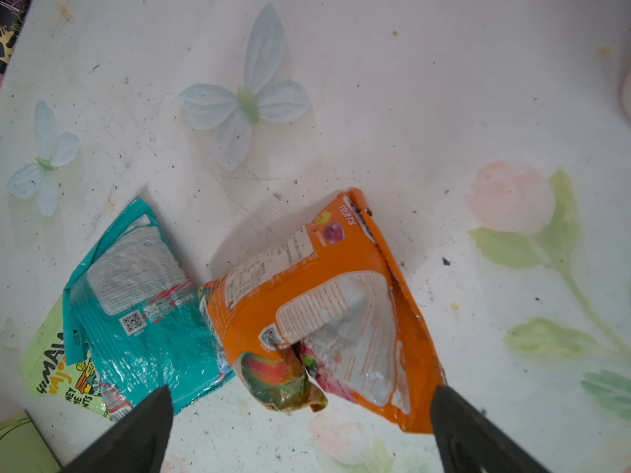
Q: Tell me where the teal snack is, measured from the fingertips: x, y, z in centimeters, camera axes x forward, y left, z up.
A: (8.2, 11.2, 1.0)
